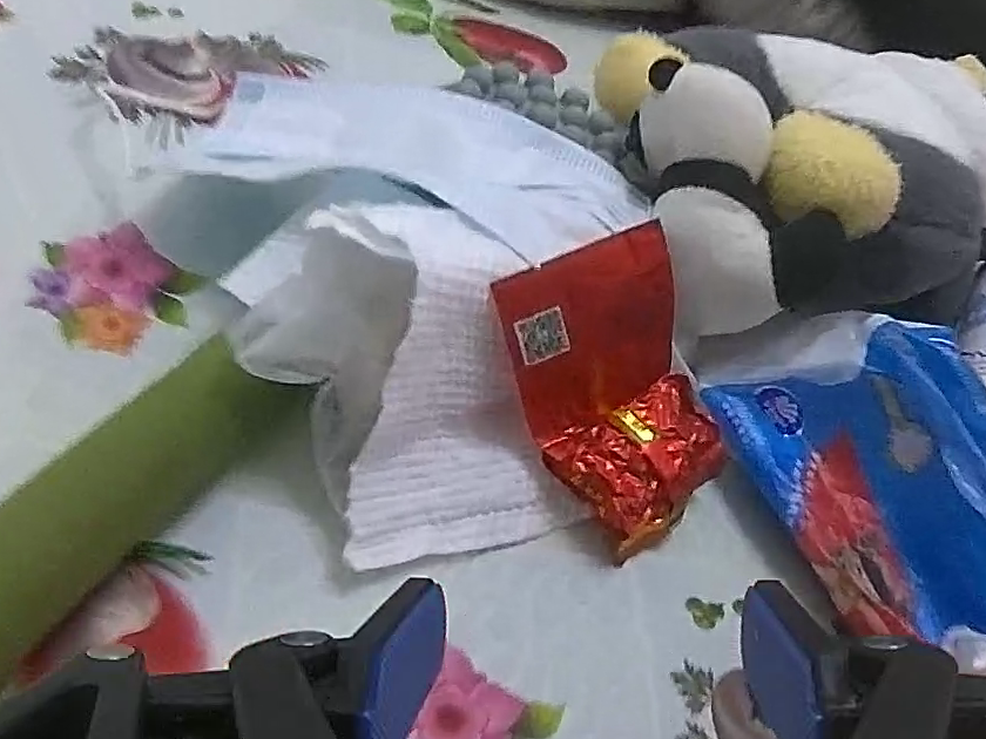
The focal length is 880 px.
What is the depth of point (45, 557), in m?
0.17
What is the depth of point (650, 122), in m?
0.32
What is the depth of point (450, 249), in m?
0.23
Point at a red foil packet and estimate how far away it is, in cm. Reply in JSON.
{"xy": [587, 323], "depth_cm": 25.7}
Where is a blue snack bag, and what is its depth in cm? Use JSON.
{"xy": [880, 455], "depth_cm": 31.5}
